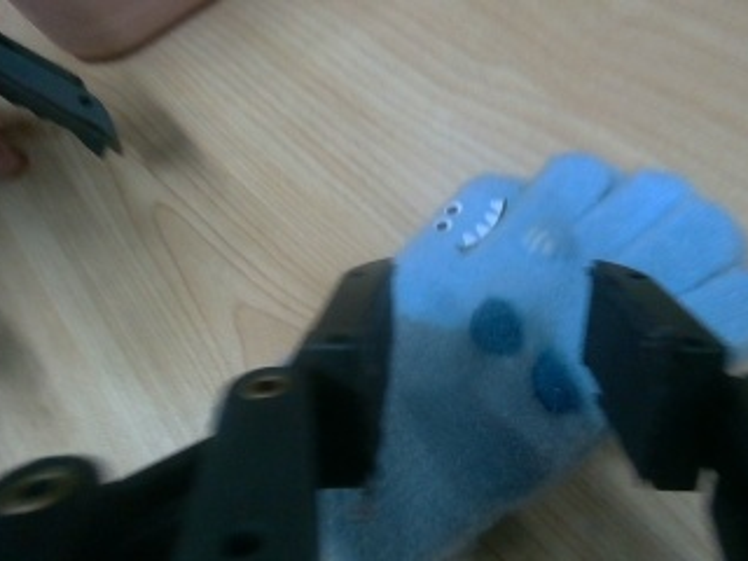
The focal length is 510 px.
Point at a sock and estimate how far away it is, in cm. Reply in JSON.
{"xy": [494, 421], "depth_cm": 11.6}
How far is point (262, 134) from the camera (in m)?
0.195
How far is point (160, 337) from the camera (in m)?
0.162
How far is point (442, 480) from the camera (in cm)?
11.1
